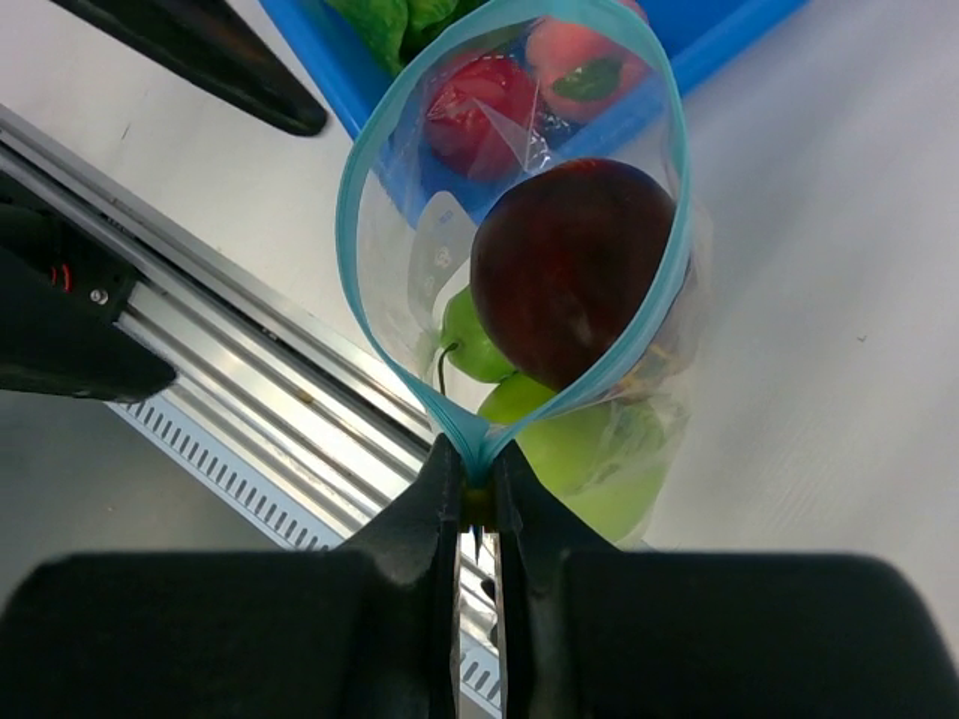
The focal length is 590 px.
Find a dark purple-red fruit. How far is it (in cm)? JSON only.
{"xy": [577, 270], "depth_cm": 16.8}
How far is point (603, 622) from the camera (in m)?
0.04
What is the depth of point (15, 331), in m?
0.12
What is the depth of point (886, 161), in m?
0.36
